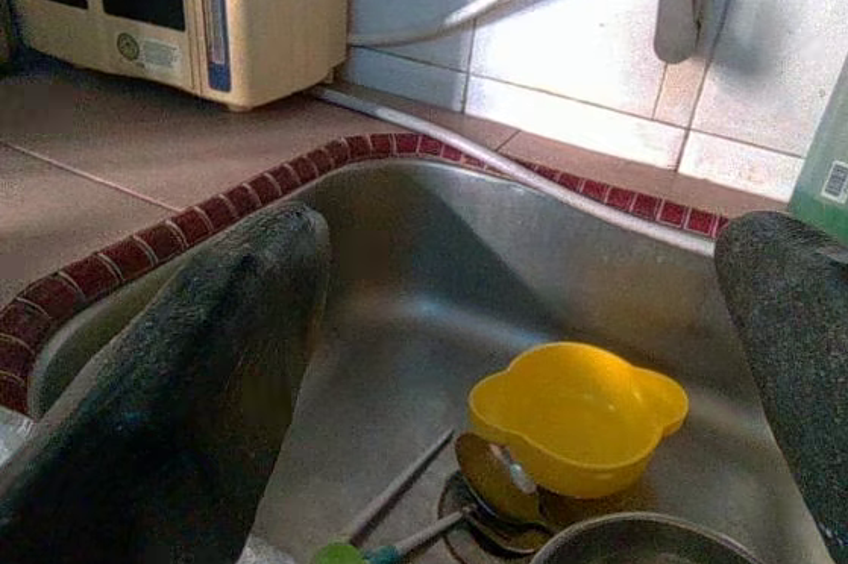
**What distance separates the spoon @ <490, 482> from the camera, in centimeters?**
The depth is 37.8 cm.

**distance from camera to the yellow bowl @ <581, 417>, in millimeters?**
I'd estimate 398 mm.

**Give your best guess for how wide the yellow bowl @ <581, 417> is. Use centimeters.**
That'd be about 10.7 cm.

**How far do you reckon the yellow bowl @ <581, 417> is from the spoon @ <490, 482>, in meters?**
approx 0.071 m

